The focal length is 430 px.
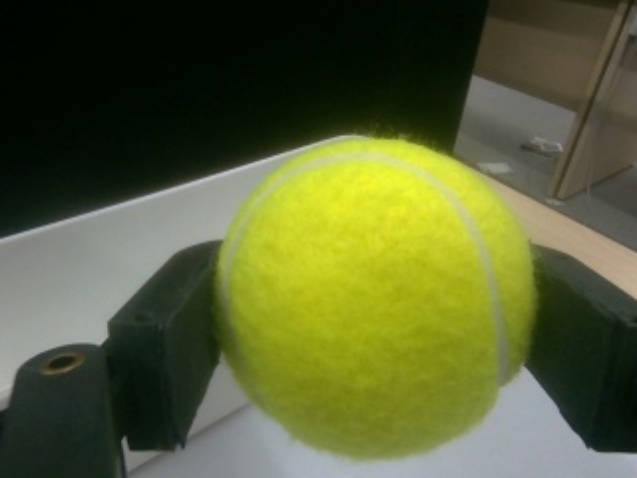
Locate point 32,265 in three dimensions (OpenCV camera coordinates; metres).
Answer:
(-0.145, 0.014, 0.222)

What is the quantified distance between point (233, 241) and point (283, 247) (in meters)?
0.01

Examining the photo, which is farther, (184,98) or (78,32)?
(184,98)

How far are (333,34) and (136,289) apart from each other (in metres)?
1.08

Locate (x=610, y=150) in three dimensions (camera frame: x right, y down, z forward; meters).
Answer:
(1.154, -0.351, 1.670)

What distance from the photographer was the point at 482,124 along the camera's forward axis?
2.23 meters

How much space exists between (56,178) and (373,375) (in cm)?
115.9

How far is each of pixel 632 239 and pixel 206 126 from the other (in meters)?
1.49

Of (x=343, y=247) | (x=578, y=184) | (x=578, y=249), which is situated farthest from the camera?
(x=578, y=184)

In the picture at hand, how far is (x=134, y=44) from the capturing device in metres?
0.94

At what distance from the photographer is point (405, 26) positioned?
1.20 meters

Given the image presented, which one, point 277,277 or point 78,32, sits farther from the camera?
point 78,32

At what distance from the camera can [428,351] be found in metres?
0.06

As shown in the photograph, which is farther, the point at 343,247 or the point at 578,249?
the point at 578,249

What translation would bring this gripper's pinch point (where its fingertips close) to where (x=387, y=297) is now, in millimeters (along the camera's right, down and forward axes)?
(-2, 2, -50)

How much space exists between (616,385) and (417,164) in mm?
46

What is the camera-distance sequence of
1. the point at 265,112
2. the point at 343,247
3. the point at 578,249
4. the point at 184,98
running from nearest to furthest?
the point at 343,247, the point at 578,249, the point at 184,98, the point at 265,112

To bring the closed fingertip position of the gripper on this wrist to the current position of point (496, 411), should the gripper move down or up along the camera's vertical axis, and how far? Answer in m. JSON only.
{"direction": "down", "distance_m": 0.092}

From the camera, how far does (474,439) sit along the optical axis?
0.23 meters

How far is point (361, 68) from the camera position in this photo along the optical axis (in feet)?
4.15

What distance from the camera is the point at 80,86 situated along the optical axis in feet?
3.08

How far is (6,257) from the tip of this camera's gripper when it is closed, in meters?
0.19

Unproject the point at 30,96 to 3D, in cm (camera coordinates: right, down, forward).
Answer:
(-59.5, -29.5, 90.4)

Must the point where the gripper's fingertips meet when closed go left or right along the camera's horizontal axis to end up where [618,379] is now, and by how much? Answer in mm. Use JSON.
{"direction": "right", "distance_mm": 34}

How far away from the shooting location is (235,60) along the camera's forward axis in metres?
1.08

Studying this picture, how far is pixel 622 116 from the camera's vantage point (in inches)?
55.52

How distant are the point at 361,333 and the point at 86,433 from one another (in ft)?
0.12
